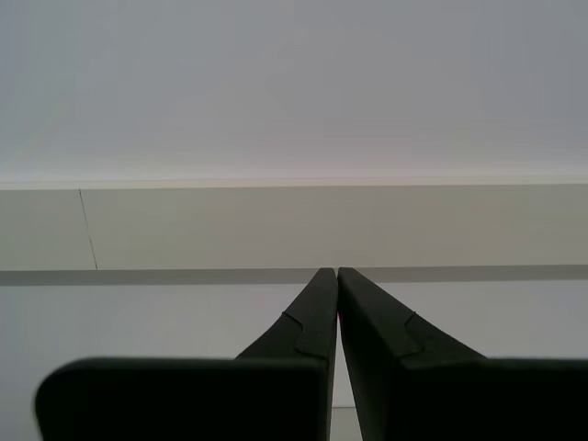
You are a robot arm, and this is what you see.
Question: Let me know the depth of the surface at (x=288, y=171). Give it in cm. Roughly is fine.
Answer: 38

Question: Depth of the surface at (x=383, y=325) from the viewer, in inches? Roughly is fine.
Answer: 3

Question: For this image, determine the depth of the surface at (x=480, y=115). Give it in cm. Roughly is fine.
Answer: 36

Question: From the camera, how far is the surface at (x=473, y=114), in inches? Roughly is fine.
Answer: 14

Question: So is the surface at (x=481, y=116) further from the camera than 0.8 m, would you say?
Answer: no

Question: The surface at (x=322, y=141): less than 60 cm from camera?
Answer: yes

